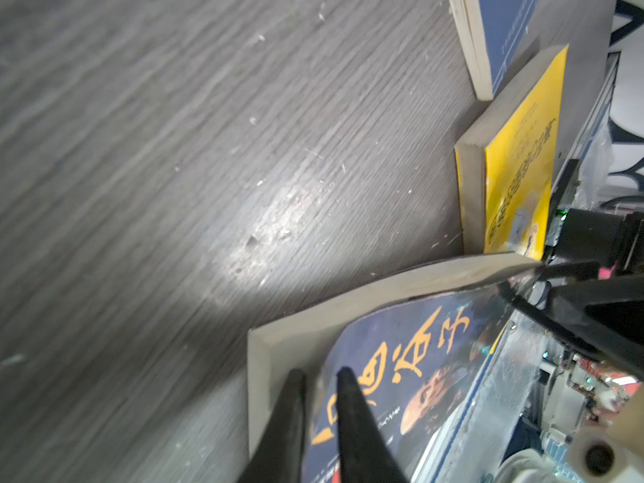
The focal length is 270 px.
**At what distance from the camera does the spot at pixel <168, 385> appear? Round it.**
8 centimeters

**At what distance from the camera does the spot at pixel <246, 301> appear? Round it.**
9 centimeters

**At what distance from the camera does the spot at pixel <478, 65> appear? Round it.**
14 centimeters

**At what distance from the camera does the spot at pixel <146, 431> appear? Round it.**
8 centimeters

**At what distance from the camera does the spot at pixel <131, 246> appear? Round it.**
7 centimeters

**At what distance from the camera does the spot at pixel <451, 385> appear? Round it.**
19 centimeters

